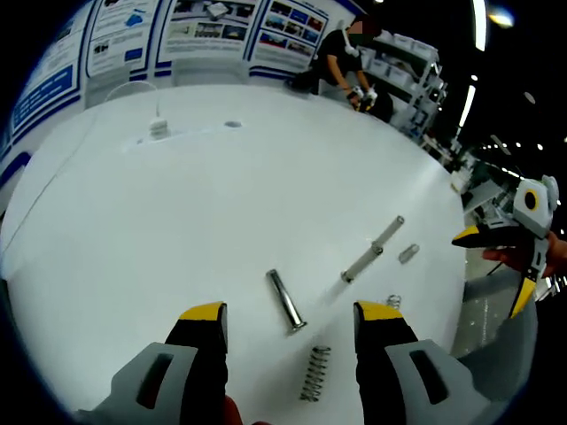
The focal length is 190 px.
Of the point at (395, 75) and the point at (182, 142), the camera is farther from the point at (395, 75).
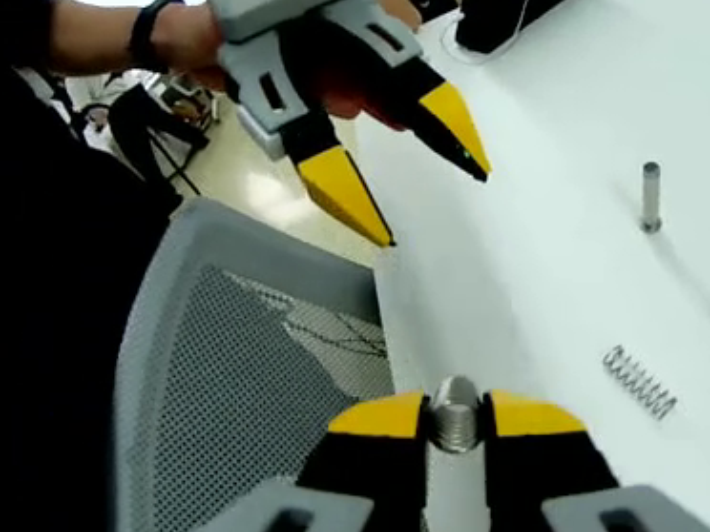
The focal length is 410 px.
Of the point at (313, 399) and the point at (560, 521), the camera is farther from the point at (313, 399).
